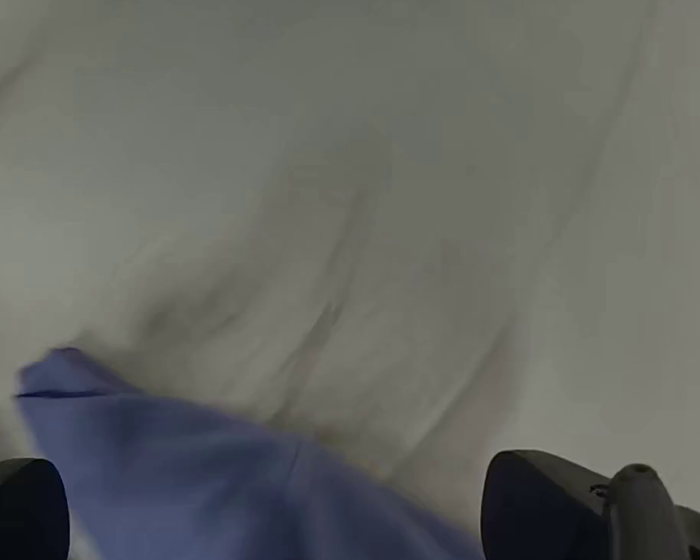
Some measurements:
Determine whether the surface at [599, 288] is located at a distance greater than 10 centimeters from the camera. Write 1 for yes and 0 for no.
1
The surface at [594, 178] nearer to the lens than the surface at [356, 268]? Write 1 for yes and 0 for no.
0
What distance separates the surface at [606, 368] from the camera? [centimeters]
16.2 centimeters
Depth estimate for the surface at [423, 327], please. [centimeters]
16.5 centimeters
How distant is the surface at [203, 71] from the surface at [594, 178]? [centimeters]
21.9 centimeters
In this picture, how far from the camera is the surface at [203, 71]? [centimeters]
21.9 centimeters
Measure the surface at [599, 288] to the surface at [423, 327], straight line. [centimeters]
8.5 centimeters
